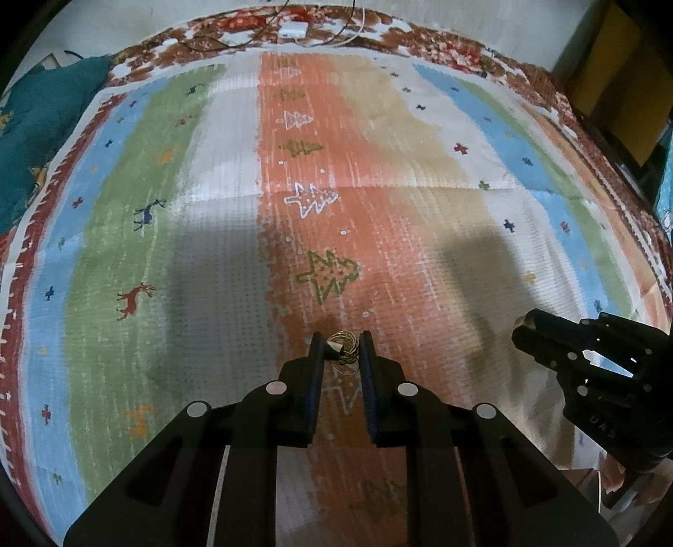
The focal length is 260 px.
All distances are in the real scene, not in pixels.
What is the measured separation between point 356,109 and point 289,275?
0.796 ft

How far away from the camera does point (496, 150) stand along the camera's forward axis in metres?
0.288

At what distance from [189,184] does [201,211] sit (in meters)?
0.039

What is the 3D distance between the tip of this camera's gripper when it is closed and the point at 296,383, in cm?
5.2

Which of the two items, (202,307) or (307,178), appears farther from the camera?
(307,178)

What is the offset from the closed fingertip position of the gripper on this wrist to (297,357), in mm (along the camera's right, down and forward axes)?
(-25, 11, 14)

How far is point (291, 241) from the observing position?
7.05 inches

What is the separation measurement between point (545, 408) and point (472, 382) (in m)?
0.087

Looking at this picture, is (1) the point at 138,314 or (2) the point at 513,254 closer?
(1) the point at 138,314

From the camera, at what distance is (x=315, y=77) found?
30.8 centimetres

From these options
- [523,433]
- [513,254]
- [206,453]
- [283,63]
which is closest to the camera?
[206,453]

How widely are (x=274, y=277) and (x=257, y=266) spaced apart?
14 millimetres

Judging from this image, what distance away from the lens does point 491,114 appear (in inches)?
14.22

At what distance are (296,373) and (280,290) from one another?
85 mm

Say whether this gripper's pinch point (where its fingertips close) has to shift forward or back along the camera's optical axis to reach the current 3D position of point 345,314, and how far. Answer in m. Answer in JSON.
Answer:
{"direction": "forward", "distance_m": 0.030}

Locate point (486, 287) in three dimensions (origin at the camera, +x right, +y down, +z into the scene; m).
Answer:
(0.117, 0.007, 0.186)

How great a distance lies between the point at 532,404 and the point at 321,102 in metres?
0.390

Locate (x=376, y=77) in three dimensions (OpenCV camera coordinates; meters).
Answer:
(0.060, -0.341, 0.339)

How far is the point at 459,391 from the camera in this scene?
0.480ft

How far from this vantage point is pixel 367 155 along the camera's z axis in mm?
233

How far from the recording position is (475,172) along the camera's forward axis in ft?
0.824

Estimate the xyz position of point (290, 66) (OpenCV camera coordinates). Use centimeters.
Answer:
(-8.5, -35.3, 31.9)

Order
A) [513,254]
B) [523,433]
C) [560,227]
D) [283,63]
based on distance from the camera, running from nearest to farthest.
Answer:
[523,433] < [513,254] < [560,227] < [283,63]

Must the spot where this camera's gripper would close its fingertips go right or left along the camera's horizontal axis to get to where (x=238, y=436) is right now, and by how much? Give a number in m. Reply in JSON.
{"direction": "left", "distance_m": 0.026}

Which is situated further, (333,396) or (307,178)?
(307,178)

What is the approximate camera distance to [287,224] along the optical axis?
18.5 cm

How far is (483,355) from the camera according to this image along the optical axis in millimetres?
160
